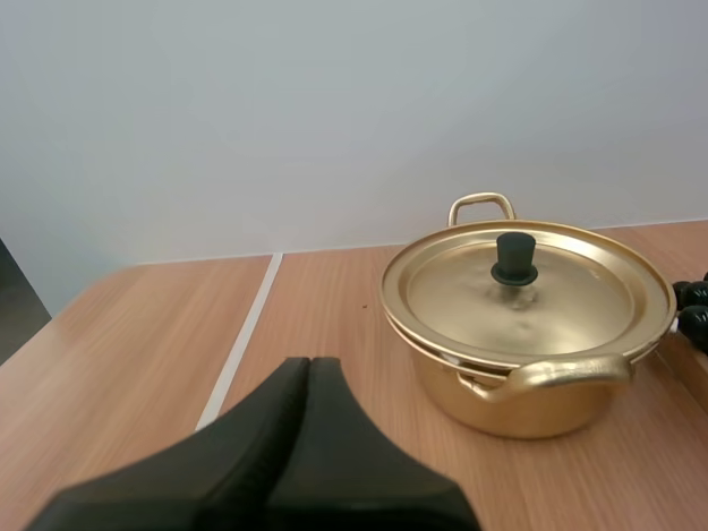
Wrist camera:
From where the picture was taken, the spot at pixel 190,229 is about 511mm away.
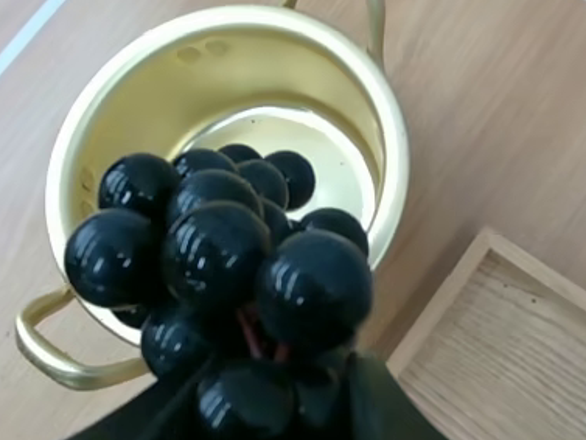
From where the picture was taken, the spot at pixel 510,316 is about 280mm away.
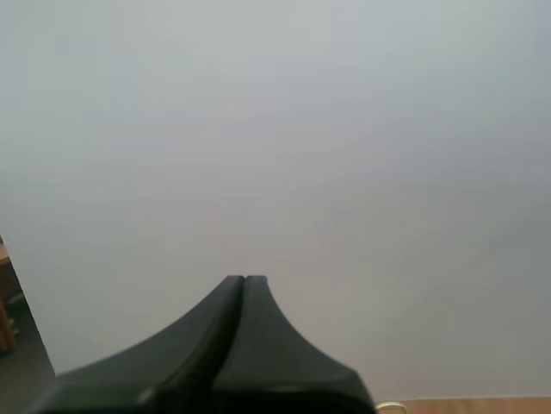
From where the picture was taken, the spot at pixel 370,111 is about 425mm away.
